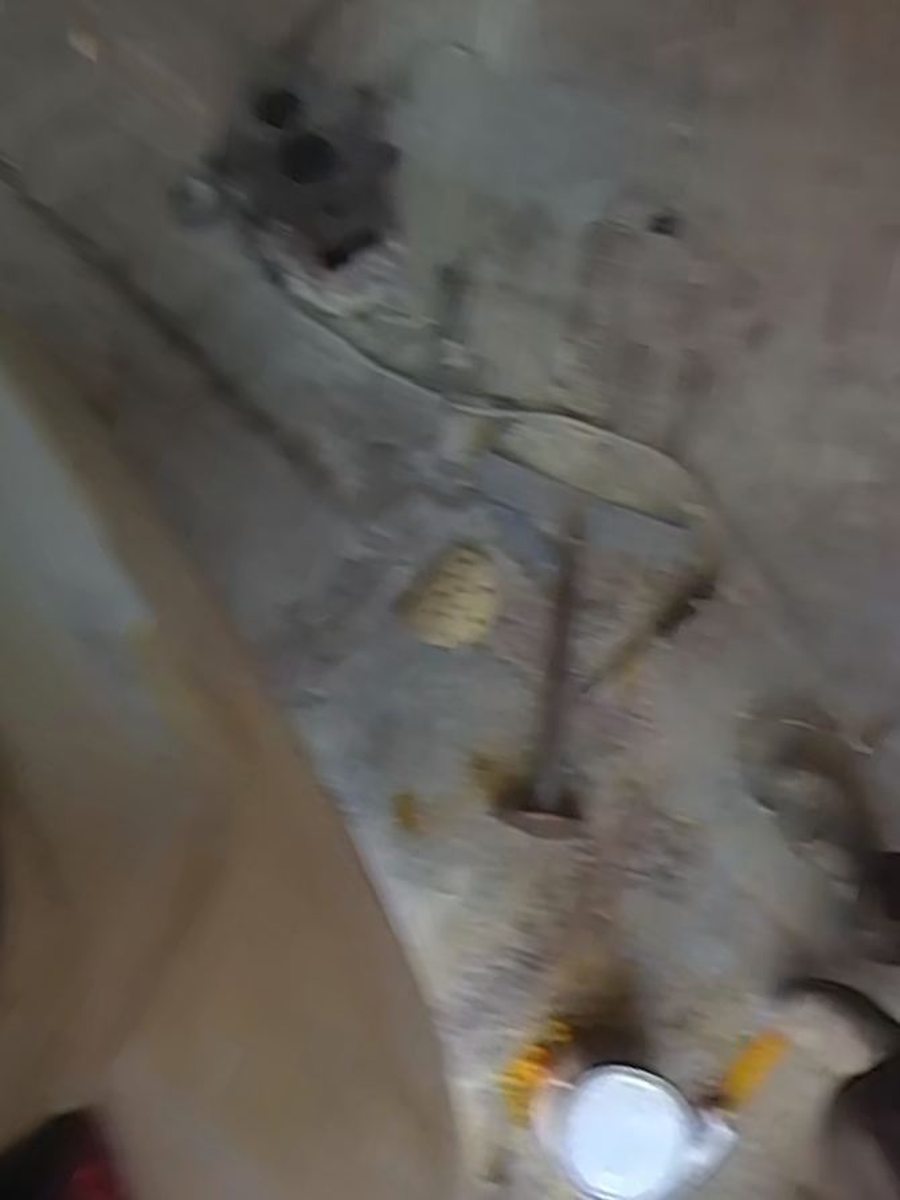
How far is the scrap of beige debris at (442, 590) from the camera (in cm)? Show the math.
Edges: (492, 556), (417, 638)
Actual size ≈ 15.3 cm
Size in pixels = sqrt((492 - 417)^2 + (638 - 556)^2) = 111 px
Focal length ≈ 900 px
Depth = focal length * actual size / size in pixels = 900 * 15.3 / 111 = 124.1 cm
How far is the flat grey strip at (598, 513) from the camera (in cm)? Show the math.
Edges: (476, 475), (684, 559)
Actual size ≈ 31.2 cm
Size in pixels = sqrt((684 - 476)^2 + (559 - 475)^2) = 224 px
Depth = focal length * actual size / size in pixels = 900 * 31.2 / 224 = 125.4 cm
